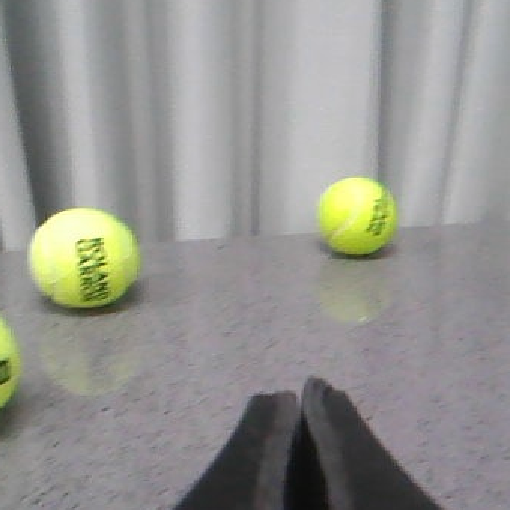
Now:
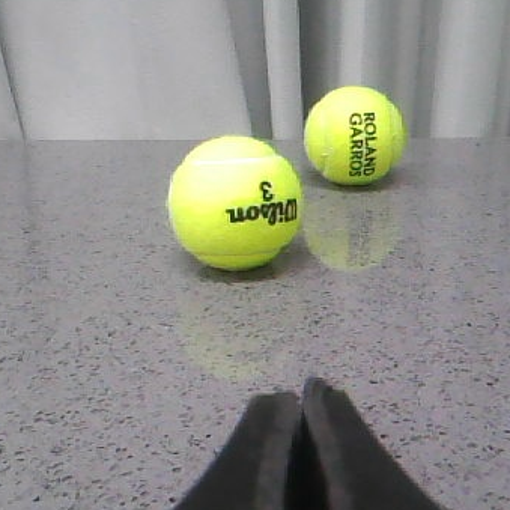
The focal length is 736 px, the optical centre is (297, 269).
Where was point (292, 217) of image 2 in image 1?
[6, 378]
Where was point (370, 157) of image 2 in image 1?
[102, 282]
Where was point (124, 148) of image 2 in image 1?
out of view
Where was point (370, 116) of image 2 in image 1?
[98, 242]
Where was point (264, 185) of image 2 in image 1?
out of view
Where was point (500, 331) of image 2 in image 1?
hidden
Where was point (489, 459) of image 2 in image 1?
out of view
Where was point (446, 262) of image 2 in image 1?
[181, 400]
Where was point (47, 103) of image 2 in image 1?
out of view
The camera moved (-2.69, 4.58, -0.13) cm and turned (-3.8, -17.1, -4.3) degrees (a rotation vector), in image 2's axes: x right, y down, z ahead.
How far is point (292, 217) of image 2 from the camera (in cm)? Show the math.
In image 1: (6, 378)
Lens distortion: small
Corrected for the turn = (6, 378) rotated by (3.8, 17.1, 4.3) degrees = (235, 310)
Parallax in y = 310 - 217 = 93 px
Pixels from centre = 310 - 269 = 41 px
Depth = (focal length × move down - pixels from centre × move ahead) / parallax = (736 × 4.58 - 41 × (-0.13)) / 93 = (3370.88 - (-5.33)) / 93 = 3376.21 / 93 = 36.3 cm
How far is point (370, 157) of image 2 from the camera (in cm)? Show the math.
In image 1: (102, 282)
Lens distortion: small
Corrected for the turn = (102, 282) rotated by (3.8, 17.1, 4.3) degrees = (327, 227)
Parallax in y = 227 - 157 = 70 px
Pixels from centre = 227 - 269 = -42 px
Depth = (focal length × move down - pixels from centre × move ahead) / parallax = (736 × 4.58 - (-42) × (-0.13)) / 70 = (3370.88 - 5.46) / 70 = 3365.42 / 70 = 48.1 cm
